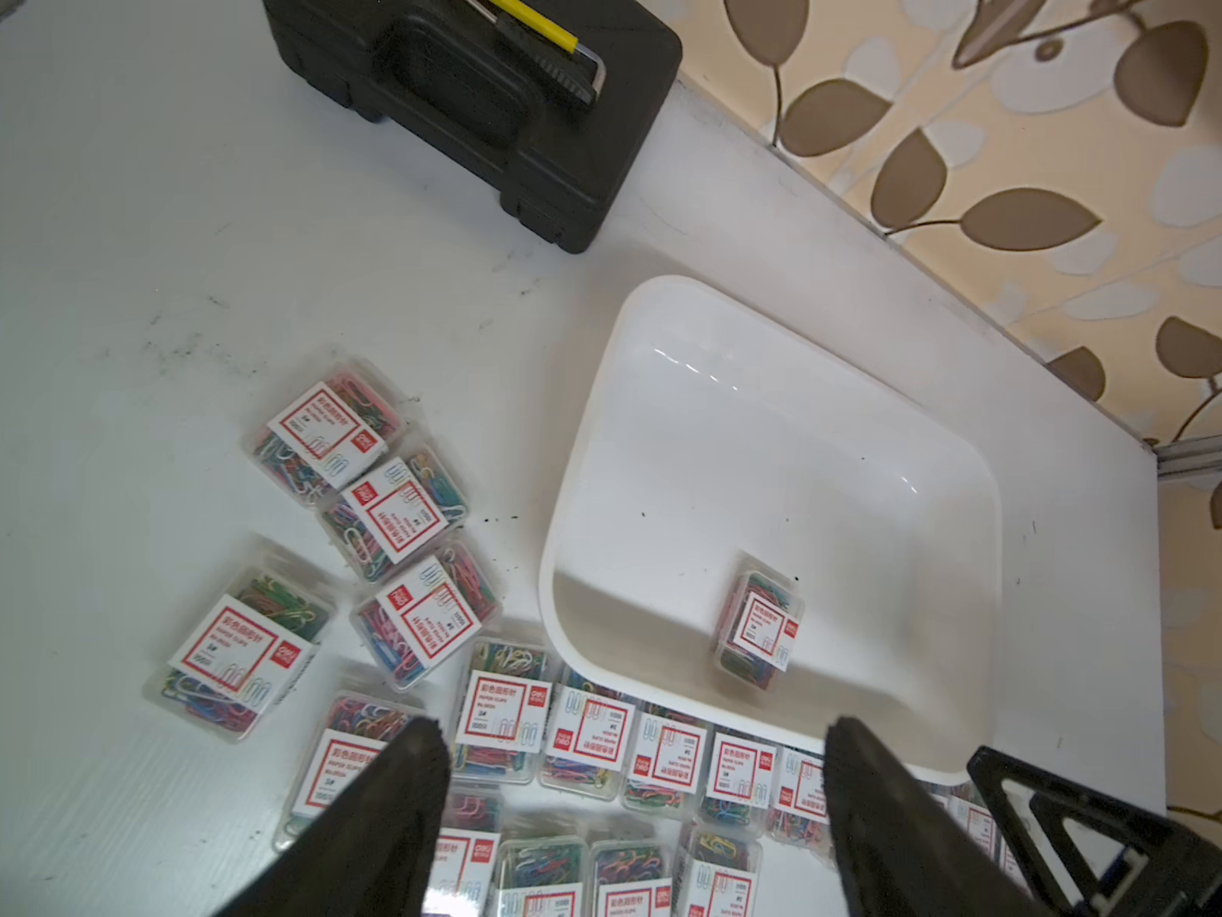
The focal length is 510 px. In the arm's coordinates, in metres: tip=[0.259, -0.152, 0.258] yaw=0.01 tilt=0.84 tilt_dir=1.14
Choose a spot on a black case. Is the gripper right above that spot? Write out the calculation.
Black case: pixel (412, 62)
Going straight down, the gripper lands at: (467, 654)
Offset right in the image ≈ -0.066 m
Offset up in the image ≈ 0.351 m
Image right, in the arm's axes = (cos(yaw), sin(yaw)) = (cos(0.01), sin(0.01)) = (1.000, 0.010)
Image up, in the arm's axes = (-sin(yaw), cos(yaw)) = (-0.010, 1.000)
Move = offset right × image right + offset up × image up = -0.066 × (1.000, 0.010) + 0.351 × (-0.010, 1.000) = (-0.070, 0.350) m
New position = tip + move = (0.259, -0.152) + (-0.070, 0.350) = (0.189, 0.198) m
Distance to move = √((-0.070)² + 0.350²) = 0.357 m
Lined up (within 0.02 m)? 0.357 ≥ 0.02, so no
